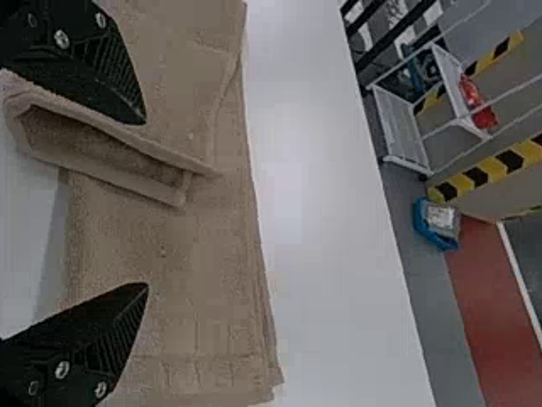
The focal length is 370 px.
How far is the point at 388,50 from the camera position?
268.9 cm

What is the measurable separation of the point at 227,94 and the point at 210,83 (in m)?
0.024

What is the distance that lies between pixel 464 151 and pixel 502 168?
8.55 inches

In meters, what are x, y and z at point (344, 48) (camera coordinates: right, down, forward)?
(0.131, -0.275, 0.645)

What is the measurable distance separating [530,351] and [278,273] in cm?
255.1

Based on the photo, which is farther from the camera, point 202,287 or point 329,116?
point 329,116

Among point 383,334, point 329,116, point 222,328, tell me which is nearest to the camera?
point 222,328

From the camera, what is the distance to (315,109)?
0.521m

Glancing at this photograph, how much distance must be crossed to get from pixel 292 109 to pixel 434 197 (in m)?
1.994

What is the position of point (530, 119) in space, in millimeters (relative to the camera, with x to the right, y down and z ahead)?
(1336, -431, 1816)

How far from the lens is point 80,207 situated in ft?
0.921

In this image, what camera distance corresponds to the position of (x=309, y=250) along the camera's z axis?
40.4cm

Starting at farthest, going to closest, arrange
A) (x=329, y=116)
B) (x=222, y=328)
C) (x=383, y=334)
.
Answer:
(x=329, y=116) → (x=383, y=334) → (x=222, y=328)

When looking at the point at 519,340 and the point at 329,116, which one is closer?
the point at 329,116

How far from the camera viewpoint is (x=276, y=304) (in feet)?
1.157

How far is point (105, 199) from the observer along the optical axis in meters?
0.295

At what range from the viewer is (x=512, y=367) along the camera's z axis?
6.560 ft

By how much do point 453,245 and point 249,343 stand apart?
2.015 m

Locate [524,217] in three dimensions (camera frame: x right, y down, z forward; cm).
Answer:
(214.4, 12.3, 300.0)

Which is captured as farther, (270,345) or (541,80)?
(541,80)

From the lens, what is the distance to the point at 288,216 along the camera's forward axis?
1.339ft

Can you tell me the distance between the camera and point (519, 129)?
6.095ft

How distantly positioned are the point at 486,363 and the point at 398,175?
1.113 meters
